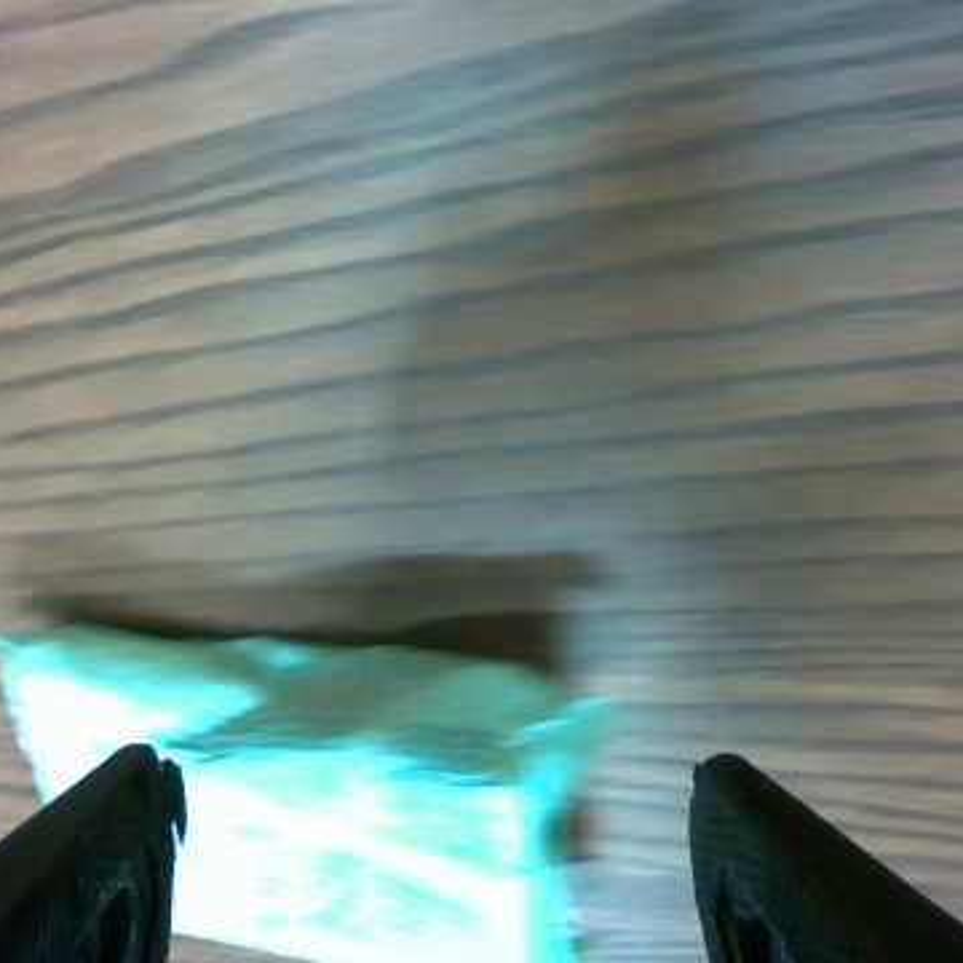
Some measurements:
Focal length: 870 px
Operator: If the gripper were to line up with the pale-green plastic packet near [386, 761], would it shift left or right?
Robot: Going by the photo, left.
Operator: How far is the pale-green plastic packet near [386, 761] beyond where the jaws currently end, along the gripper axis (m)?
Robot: The pale-green plastic packet near [386, 761] is 0.041m ahead.
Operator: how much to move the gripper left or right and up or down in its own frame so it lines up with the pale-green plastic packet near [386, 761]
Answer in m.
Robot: Shift 0.011m to the left and 0.033m down.
